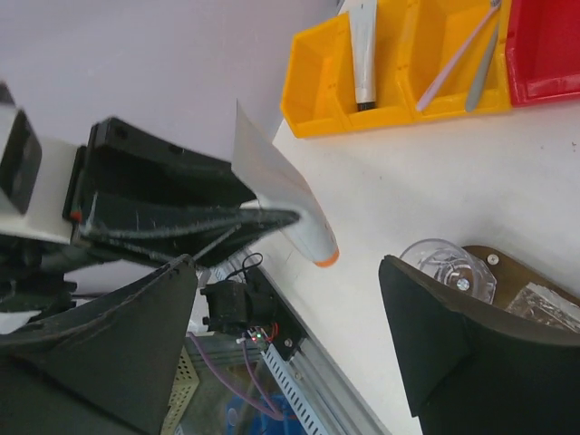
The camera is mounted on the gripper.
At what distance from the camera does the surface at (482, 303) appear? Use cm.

9.3 cm.

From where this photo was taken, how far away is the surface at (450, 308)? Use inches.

3.4 in.

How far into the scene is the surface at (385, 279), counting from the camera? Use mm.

141 mm.

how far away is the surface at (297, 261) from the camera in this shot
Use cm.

64.2 cm.

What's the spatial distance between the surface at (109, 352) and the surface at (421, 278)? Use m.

0.089 m.

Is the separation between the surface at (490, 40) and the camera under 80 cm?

Yes.

